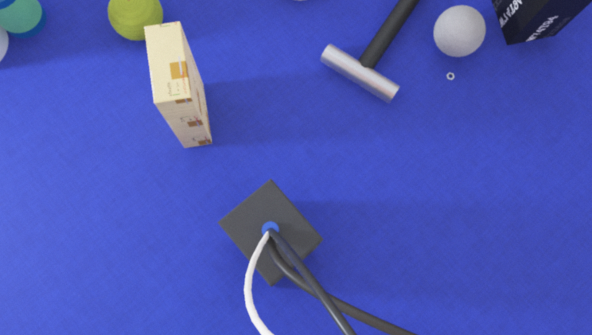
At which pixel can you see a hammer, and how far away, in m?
(377, 46), 0.683 m

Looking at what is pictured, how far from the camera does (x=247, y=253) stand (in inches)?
19.77

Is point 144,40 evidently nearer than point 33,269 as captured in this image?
No

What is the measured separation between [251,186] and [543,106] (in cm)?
41.2

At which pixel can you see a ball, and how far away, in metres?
[459, 31], 0.652 metres

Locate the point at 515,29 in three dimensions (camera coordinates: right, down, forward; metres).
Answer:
(0.296, -0.187, 0.687)

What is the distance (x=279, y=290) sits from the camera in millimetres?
629

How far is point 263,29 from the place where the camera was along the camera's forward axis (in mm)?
711

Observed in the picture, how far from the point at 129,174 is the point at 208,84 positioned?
0.518ft

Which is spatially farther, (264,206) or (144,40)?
(144,40)

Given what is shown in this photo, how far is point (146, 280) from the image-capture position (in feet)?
2.058

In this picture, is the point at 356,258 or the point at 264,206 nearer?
the point at 264,206

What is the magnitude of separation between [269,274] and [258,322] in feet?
0.559

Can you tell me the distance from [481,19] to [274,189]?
0.365 m

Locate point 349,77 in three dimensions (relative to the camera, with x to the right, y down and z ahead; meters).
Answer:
(0.072, -0.120, 0.683)

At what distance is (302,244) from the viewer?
506 millimetres

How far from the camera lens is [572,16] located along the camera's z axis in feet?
2.191

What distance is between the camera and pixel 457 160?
26.60 inches

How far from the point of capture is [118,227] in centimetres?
64.1

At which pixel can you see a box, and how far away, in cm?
(177, 83), 51.2 cm
